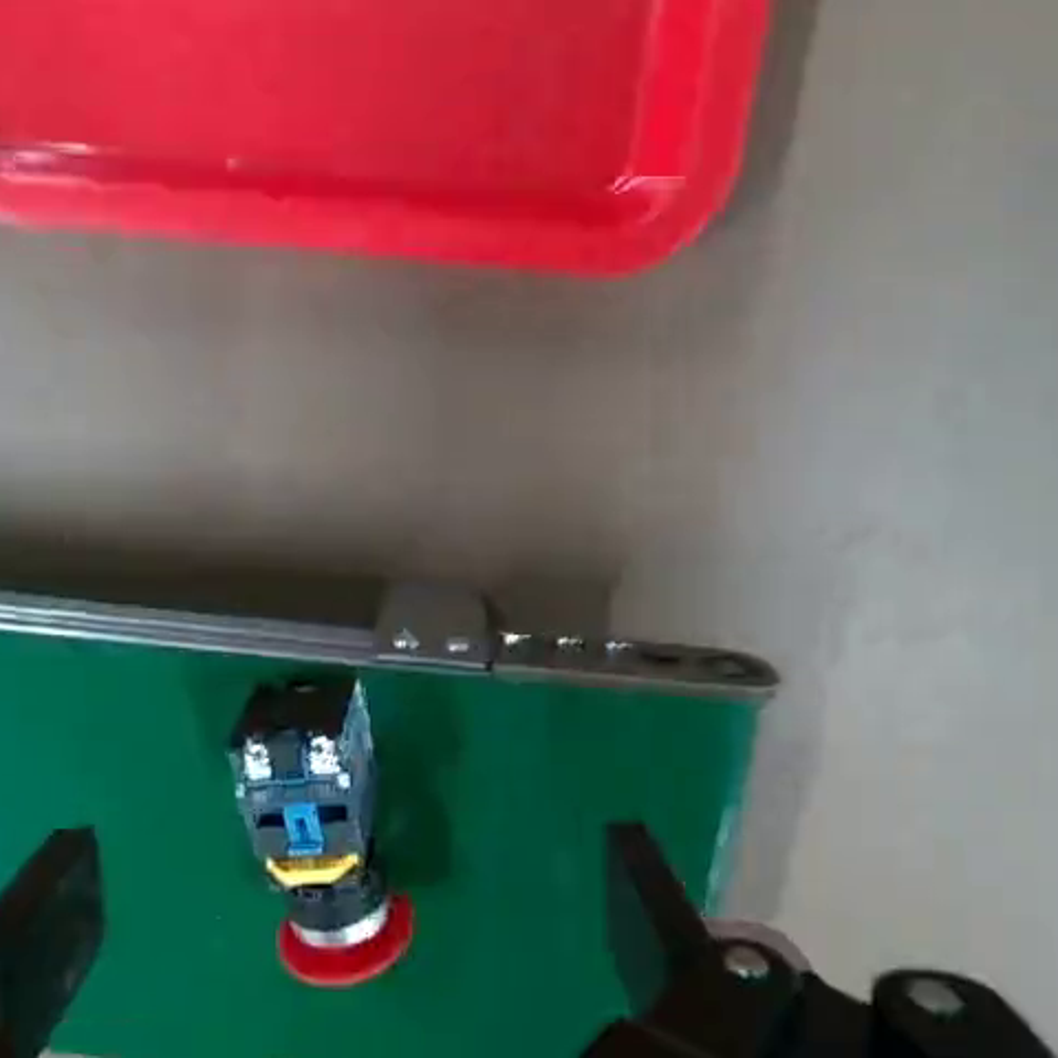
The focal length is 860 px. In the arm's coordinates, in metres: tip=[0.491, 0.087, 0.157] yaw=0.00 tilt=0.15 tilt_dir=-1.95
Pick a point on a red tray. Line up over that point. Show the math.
Red tray: at (532, 133)
Spot straight below the gripper: (395, 641)
Gap right in the image ≈ 0.039 m
Gap up in the image ≈ 0.145 m
Image right, in the arm's axes = (cos(yaw), sin(yaw)) = (cos(0.00), sin(0.00)) = (1.000, 0.000)
Image up, in the arm's axes = (-sin(yaw), cos(yaw)) = (0.000, 1.000)
Move = gap right * image right + gap up * image up = 0.039 * (1.000, 0.000) + 0.145 * (0.000, 1.000) = (0.039, 0.145) m
Target = tip + move = (0.491, 0.087) + (0.039, 0.145) = (0.530, 0.232) m
Length of the move = sqrt(0.039^2 + 0.145^2) = 0.150 m
Lined up before the move (within 0.02 m)? 0.150 >= 0.02, so no
